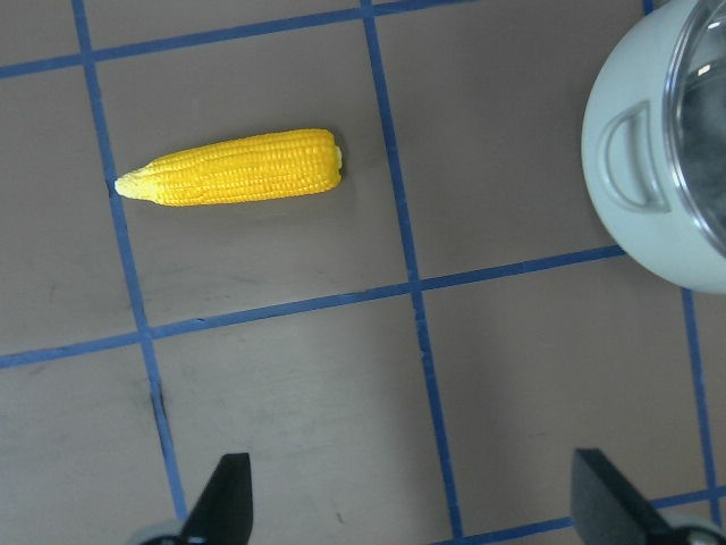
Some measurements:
Suppose the lid gets packed so it sits right over the corn. In the photo, does the lid move right or left? Return JSON. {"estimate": "left"}
If a printed copy of the photo were rotated by 180 degrees once, where would the lid be, left or right? Return JSON. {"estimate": "left"}
Answer true or false: in the wrist camera view, the gripper is to the left of the corn. Return JSON. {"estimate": "false"}
